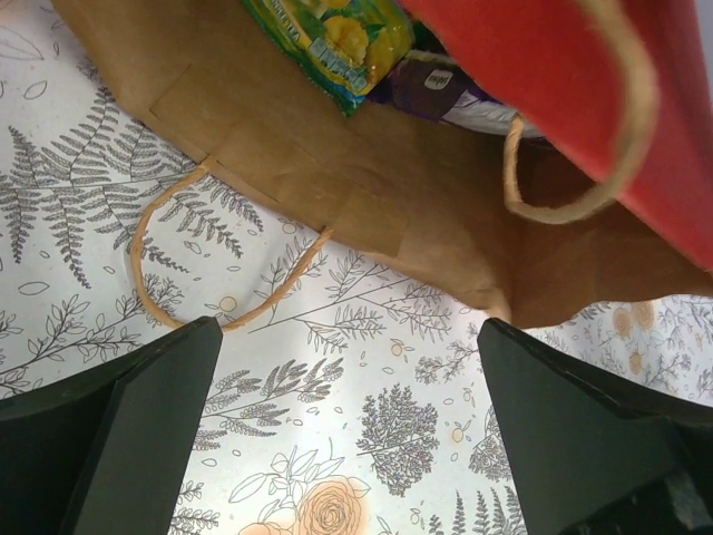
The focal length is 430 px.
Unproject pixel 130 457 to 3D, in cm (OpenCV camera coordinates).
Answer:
(-4.9, 3.9, 9.2)

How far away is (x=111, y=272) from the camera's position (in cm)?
20.1

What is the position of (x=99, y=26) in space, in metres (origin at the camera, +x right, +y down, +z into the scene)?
(-0.123, -0.117, 0.202)

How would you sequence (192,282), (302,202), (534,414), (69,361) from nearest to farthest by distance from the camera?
(534,414) → (69,361) → (192,282) → (302,202)

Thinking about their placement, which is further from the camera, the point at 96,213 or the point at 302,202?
the point at 302,202

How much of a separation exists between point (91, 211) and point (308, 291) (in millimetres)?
114

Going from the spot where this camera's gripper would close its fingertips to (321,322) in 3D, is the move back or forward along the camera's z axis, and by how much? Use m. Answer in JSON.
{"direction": "forward", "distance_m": 0.099}

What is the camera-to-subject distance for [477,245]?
0.273 m

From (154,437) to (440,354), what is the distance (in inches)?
8.33

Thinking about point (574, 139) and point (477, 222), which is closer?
point (574, 139)

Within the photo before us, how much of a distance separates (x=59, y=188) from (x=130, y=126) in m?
0.046

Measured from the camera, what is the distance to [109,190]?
206 mm

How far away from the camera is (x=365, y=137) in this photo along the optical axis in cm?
28.3

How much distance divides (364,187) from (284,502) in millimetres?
180

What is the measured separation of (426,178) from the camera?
0.946 ft

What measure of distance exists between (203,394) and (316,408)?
112 mm

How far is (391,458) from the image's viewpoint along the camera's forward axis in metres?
0.256

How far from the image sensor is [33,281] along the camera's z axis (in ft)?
0.608

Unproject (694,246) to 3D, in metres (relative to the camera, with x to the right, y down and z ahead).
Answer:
(0.141, -0.011, 0.180)

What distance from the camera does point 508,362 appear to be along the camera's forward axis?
0.412ft

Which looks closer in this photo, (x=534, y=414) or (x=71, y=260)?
(x=534, y=414)

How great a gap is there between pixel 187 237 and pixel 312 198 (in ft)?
0.231

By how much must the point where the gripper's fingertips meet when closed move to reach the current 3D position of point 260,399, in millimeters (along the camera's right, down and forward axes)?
(-48, 47, 75)

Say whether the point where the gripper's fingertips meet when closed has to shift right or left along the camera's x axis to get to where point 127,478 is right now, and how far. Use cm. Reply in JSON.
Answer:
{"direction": "left", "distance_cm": 4.5}

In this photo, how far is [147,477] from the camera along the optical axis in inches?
3.92

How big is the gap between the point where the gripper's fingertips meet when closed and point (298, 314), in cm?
9.8

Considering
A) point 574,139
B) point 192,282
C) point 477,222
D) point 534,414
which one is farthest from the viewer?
point 477,222
